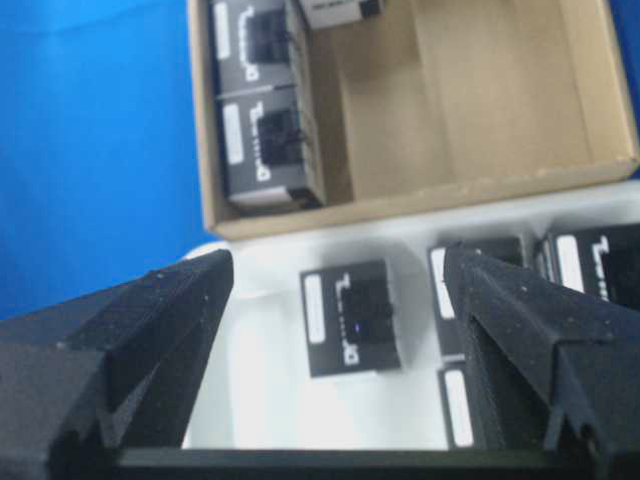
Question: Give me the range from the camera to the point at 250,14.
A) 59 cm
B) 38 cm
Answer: B

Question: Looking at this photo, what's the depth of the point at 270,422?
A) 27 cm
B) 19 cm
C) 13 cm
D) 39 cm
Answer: D

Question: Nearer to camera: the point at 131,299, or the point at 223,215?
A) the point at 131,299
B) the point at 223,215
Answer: A

